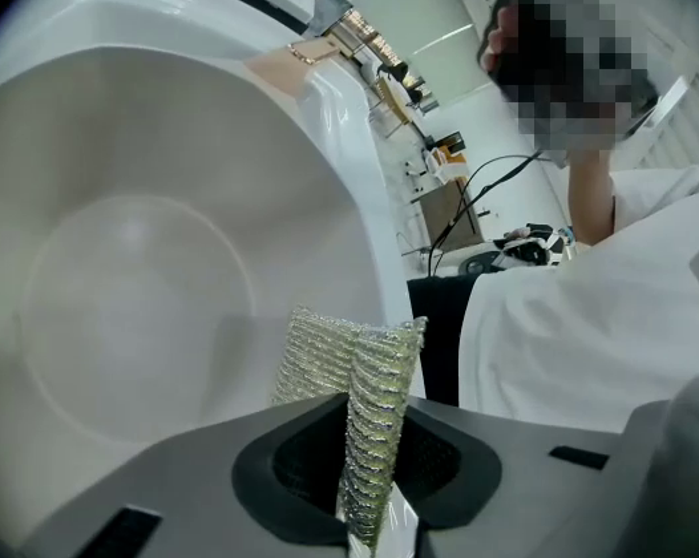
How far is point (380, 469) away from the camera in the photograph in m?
0.067

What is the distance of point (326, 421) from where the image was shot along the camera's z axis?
2.89 inches

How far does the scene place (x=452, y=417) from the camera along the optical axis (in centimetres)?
6.1

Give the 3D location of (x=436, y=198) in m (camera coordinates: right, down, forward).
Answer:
(1.110, -1.065, 2.388)

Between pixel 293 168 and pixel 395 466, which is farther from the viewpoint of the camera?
pixel 293 168

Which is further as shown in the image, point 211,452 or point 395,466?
point 395,466

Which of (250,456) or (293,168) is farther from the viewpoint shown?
(293,168)

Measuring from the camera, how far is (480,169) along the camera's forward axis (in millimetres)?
2931

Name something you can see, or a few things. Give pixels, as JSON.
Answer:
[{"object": "pan", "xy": [146, 287]}, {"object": "silvery mesh scrubber", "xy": [367, 387]}]

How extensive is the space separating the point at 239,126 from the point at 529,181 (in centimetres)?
414.5

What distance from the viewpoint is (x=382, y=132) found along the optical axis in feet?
8.578

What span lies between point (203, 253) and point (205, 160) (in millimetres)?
73

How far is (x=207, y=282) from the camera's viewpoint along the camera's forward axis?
0.461ft

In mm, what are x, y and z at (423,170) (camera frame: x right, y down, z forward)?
(1177, -1806, 2981)

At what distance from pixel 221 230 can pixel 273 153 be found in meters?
0.073

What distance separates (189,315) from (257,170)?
12.0 centimetres

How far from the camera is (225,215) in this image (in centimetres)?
14.8

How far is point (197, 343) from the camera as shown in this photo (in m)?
0.125
